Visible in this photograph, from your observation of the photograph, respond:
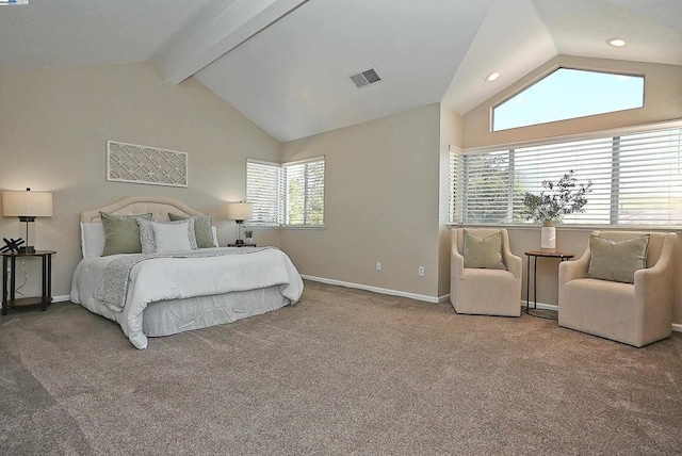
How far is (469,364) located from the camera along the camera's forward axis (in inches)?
106

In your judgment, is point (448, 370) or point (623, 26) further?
point (623, 26)

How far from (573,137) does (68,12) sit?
5217 millimetres

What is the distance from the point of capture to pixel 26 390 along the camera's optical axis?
220 cm

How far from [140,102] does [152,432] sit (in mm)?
4693

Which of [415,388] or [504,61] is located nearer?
[415,388]

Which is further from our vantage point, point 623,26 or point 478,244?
point 478,244

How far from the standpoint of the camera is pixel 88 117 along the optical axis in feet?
15.7

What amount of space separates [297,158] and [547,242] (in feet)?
13.4

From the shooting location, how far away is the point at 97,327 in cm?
352

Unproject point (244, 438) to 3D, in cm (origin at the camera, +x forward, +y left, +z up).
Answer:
(176, 44, -97)

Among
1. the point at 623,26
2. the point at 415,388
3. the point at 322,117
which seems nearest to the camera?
the point at 415,388

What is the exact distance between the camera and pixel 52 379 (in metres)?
2.35

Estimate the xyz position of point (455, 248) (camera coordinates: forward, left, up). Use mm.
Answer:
(4570, -1367, -248)

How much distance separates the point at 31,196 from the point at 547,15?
216 inches

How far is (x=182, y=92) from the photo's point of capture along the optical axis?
18.5ft

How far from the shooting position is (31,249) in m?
4.16

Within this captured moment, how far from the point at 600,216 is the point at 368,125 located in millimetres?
3086

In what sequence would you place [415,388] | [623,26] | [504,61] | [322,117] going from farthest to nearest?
[322,117], [504,61], [623,26], [415,388]

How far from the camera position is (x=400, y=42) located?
13.1ft

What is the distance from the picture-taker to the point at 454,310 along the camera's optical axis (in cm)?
431

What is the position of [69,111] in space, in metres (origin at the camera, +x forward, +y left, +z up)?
(4.64, 3.28, 1.41)

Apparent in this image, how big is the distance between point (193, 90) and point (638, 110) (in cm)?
565
